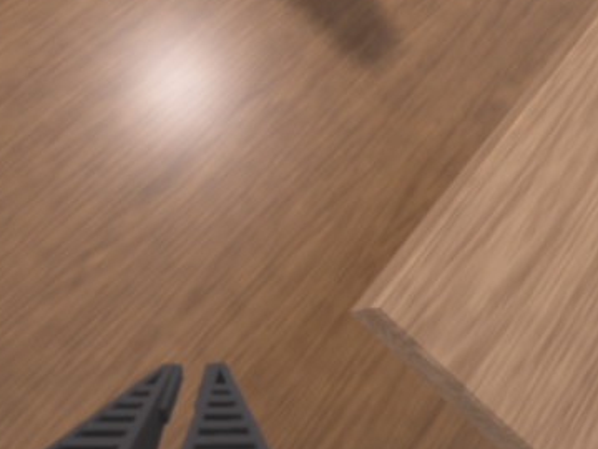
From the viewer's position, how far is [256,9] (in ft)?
3.854

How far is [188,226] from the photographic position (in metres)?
1.033

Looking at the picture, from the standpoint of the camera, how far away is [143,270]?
39.24 inches

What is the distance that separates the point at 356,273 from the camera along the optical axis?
108.7cm

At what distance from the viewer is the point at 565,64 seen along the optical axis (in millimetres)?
253

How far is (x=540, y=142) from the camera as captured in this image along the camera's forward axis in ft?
0.785

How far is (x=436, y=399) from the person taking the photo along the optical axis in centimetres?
106.6

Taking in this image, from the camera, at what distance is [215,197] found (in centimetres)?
105.8

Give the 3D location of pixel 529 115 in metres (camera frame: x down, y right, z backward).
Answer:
(-0.050, 0.106, -0.241)

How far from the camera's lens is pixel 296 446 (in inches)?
38.93
